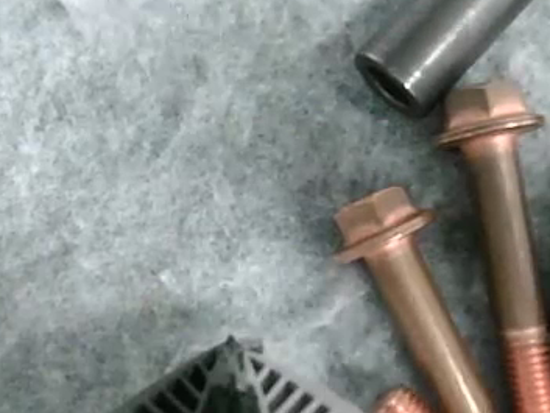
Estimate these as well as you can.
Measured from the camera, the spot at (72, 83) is 15 cm away.
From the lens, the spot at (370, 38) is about 13 cm away.
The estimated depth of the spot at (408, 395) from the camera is 12 cm.
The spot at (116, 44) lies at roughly 15 cm from the camera.
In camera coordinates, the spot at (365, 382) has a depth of 13 cm.
